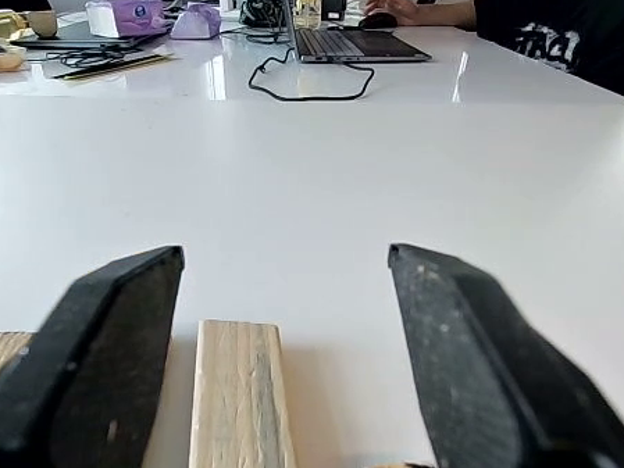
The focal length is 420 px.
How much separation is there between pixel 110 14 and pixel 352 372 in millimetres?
850

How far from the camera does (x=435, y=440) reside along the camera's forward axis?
7.5 centimetres

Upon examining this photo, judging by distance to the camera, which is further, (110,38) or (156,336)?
(110,38)

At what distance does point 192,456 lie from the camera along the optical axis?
119 millimetres

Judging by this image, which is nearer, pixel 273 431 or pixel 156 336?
pixel 156 336

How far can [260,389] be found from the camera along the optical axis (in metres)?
0.138

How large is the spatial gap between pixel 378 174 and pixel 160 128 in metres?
0.214

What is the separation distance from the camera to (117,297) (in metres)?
0.069

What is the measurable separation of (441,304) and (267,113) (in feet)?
1.307

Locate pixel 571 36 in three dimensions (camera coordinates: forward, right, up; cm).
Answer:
(83.7, 50.7, 38.6)

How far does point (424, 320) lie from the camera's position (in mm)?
82

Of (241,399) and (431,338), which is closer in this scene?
(431,338)

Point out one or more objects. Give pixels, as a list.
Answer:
- laptop [360,46]

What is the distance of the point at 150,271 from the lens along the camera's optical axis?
3.29 inches

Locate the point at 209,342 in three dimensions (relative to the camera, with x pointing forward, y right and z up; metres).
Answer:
(0.152, -0.037, -0.039)

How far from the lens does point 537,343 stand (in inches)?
2.42

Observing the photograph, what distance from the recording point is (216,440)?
12.3 centimetres

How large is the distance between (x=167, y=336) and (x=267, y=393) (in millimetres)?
57
